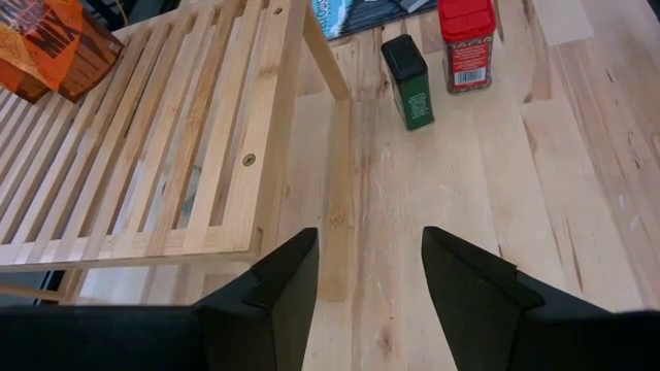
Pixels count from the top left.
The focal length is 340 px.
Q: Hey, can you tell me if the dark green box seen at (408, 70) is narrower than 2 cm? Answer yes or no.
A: No
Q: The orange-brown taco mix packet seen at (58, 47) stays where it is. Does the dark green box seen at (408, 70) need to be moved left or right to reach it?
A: Left
